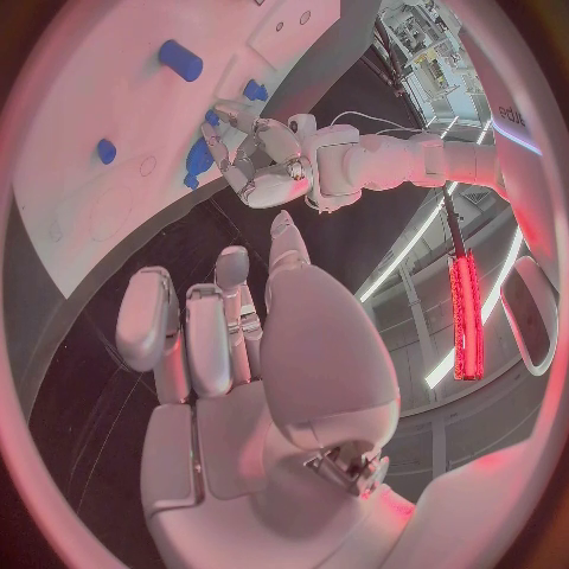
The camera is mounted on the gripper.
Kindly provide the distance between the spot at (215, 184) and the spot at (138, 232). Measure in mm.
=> 228 millimeters.
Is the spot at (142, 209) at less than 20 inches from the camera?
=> Yes.
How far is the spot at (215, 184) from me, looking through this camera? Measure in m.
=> 0.367 meters.
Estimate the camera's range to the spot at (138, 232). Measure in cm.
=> 20.0 centimeters.
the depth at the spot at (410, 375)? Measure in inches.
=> 65.5 inches.
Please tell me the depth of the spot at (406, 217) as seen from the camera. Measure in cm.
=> 92.2 centimeters.
